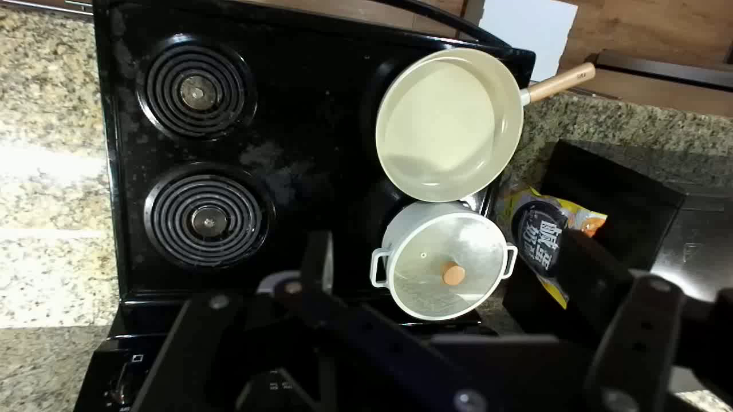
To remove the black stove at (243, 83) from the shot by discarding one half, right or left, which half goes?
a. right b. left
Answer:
b.
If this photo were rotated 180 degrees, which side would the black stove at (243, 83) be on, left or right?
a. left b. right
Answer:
b.
